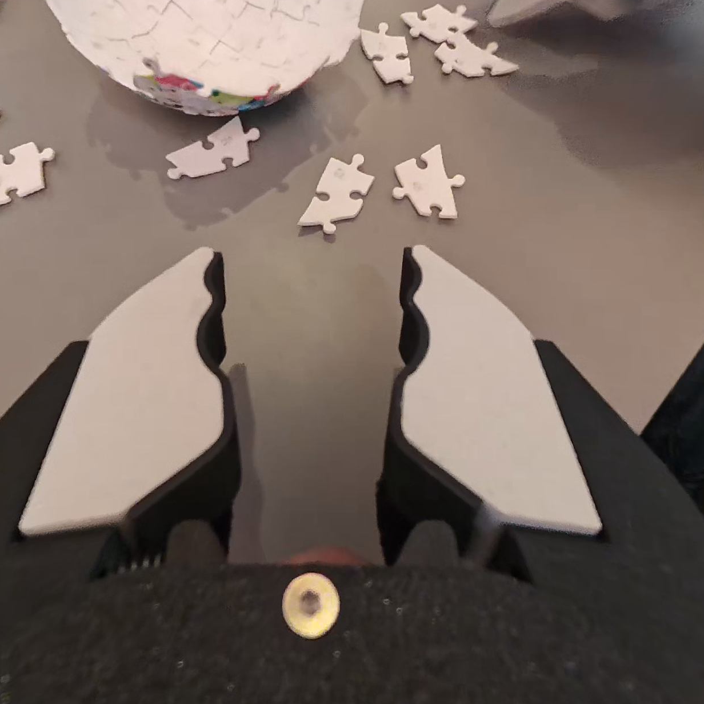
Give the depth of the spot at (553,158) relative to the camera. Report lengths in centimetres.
approximately 21.8 centimetres
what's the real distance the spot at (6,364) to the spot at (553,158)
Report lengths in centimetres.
approximately 25.4 centimetres
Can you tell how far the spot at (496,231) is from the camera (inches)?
approximately 8.0 inches
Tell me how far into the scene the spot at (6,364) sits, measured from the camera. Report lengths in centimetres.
approximately 16.6 centimetres
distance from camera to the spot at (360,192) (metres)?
approximately 0.201 metres
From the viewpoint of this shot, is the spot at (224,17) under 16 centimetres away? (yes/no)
no
